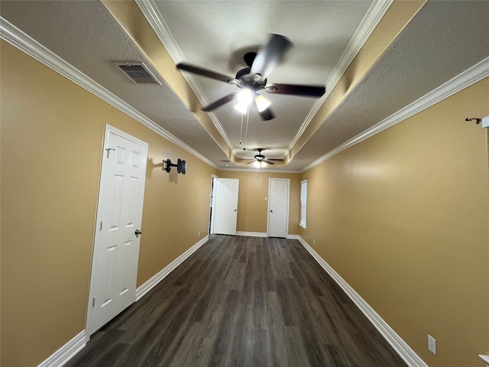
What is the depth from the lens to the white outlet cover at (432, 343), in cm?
147.5
